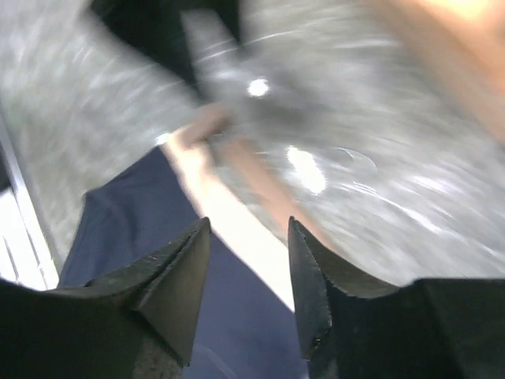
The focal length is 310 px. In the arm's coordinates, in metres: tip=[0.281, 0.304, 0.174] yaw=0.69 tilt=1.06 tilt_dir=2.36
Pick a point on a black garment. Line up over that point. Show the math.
Black garment: at (132, 216)
Going straight down, the gripper lands at: (283, 235)
Error right in the image ≈ -0.159 m
Error up in the image ≈ 0.020 m
Image right, in the arm's axes = (cos(yaw), sin(yaw)) = (cos(0.69), sin(0.69)) = (0.771, 0.637)
Image up, in the arm's axes = (-sin(yaw), cos(yaw)) = (-0.637, 0.771)
Move = error right × image right + error up × image up = -0.159 × (0.771, 0.637) + 0.020 × (-0.637, 0.771) = (-0.135, -0.086) m
Goal = tip + move = (0.281, 0.304) + (-0.135, -0.086) = (0.146, 0.218) m
Length of the move = √((-0.135)² + (-0.086)²) = 0.160 m
Lined up before moving (within 0.02 m)? 0.160 ≥ 0.02, so no
